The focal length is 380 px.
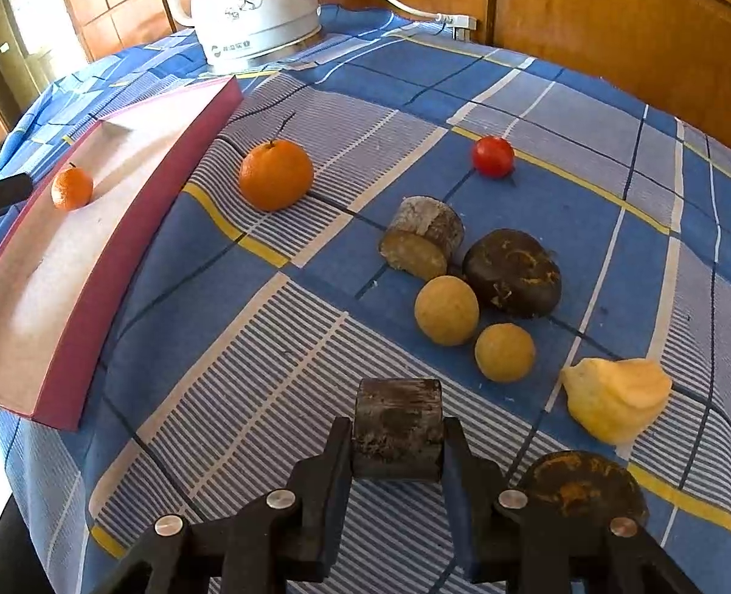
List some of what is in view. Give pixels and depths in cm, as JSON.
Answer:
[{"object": "small red tomato", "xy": [492, 156], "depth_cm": 19.8}, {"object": "cut brown stub", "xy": [423, 237], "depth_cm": 14.9}, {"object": "dark round fruit", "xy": [514, 272], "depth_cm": 14.2}, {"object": "dark cylinder", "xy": [397, 430], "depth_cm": 10.4}]

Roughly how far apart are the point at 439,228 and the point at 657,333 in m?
0.12

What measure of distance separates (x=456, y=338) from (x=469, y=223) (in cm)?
7.5

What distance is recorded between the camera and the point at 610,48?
27.7cm

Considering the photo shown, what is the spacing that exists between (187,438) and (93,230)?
19.1 centimetres

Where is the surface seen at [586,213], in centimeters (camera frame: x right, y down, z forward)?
(12.7, -5.1, 18.7)

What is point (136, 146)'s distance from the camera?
0.29 metres

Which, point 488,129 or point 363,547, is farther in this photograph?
point 488,129

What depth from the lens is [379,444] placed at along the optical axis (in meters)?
0.10

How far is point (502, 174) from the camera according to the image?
20.2cm

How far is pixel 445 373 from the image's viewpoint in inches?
5.69

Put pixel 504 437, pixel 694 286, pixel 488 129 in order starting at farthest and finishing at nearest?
pixel 488 129 → pixel 694 286 → pixel 504 437

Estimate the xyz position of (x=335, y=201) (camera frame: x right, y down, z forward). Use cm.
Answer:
(-1.7, -5.4, 20.5)

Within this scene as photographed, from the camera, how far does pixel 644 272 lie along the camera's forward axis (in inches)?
6.37

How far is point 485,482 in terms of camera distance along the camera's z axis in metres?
0.08

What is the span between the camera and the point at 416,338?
15.4 cm

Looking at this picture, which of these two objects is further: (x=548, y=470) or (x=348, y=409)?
(x=348, y=409)

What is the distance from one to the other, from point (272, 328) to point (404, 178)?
0.12 meters
